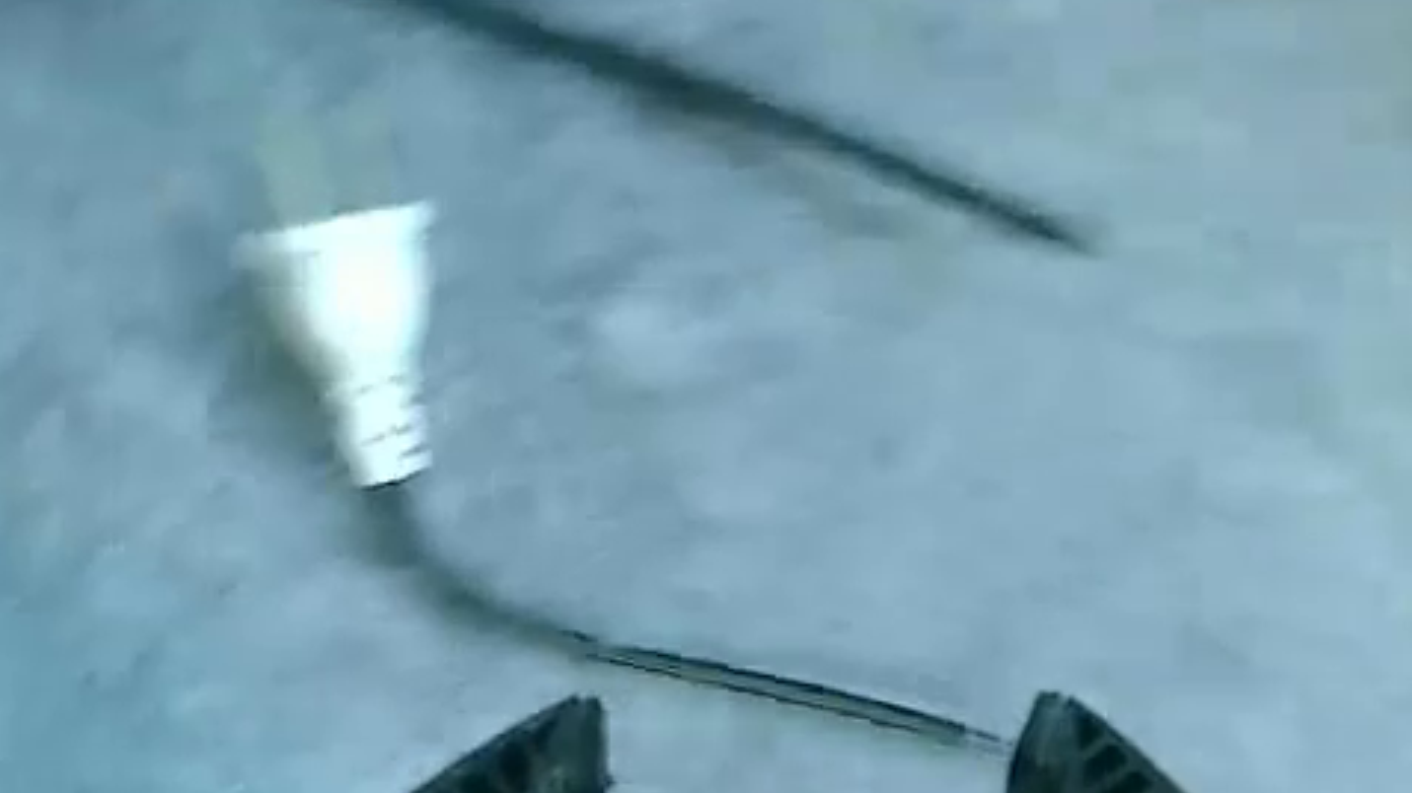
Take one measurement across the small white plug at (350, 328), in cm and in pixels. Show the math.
Actual size ≈ 3.9 cm
Endpoints: (336, 216), (371, 483)
Size in the image = √((371 − 336)² + (483 − 216)²) = 269 px
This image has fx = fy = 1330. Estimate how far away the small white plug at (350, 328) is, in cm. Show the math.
Depth = focal length × actual size ÷ size in the image = 1330 × 3.9 ÷ 269 = 19.3 cm
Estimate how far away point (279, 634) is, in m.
0.20
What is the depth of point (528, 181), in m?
0.20
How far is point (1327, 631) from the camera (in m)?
0.24
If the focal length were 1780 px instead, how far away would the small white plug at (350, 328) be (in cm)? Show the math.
Depth = focal length × actual size ÷ size in the image = 1780 × 3.9 ÷ 269 = 25.8 cm
